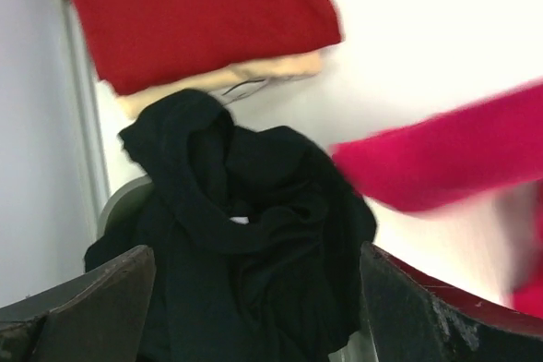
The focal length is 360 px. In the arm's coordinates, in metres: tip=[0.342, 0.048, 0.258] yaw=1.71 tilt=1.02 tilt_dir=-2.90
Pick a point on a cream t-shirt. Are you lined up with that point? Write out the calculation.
Cream t-shirt: pixel (257, 74)
Spot straight below the gripper: (290, 256)
Gap right in the image ≈ -0.031 m
Gap up in the image ≈ 0.182 m
Image right, in the arm's axes = (cos(yaw), sin(yaw)) = (cos(1.71), sin(1.71)) = (-0.139, 0.990)
Image up, in the arm's axes = (-sin(yaw), cos(yaw)) = (-0.990, -0.139)
Move = gap right · image right + gap up · image up = -0.031 · (-0.139, 0.990) + 0.182 · (-0.990, -0.139) = (-0.176, -0.056) m
Target = tip + move = (0.342, 0.048) + (-0.176, -0.056) = (0.166, -0.008) m
Distance to move = √((-0.176)² + (-0.056)²) = 0.185 m
Lined up (within 0.02 m)? 0.185 ≥ 0.02, so no
